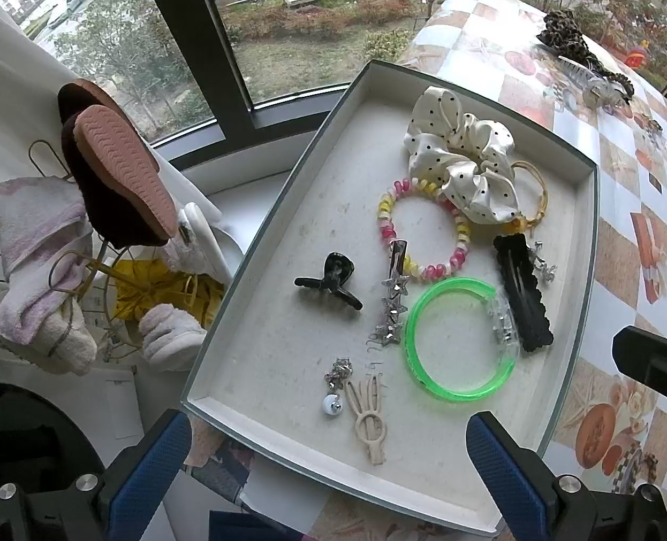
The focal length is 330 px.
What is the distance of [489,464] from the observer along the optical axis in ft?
0.267

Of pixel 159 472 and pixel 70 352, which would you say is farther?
pixel 70 352

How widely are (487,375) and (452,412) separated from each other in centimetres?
3.4

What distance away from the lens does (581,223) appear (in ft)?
0.699

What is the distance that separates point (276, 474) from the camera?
0.597 ft

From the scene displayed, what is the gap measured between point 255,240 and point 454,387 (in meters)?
0.152

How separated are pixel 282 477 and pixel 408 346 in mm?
118

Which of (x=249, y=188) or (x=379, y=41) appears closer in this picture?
(x=249, y=188)

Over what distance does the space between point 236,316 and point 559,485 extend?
0.191 meters

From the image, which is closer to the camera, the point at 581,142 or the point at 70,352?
the point at 581,142

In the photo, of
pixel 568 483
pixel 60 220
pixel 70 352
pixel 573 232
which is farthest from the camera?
pixel 60 220

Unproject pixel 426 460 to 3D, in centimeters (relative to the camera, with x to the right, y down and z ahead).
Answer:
(6.0, 11.8, 17.7)

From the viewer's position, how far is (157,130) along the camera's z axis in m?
1.294

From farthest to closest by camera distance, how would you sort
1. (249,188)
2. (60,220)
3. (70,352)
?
(249,188) > (60,220) > (70,352)

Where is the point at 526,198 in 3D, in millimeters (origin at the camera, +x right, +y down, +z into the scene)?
(153, -62, 229)

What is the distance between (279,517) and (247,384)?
0.095 m

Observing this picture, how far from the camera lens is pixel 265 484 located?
180 millimetres

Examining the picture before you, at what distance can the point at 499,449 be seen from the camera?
0.254 ft

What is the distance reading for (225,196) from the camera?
90.7 centimetres

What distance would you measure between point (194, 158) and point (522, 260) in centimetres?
79.2

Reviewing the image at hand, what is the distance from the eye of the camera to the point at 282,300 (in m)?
0.213

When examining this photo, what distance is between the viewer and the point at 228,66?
1.798 feet

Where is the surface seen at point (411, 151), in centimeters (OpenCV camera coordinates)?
(5.7, -8.9, 22.7)
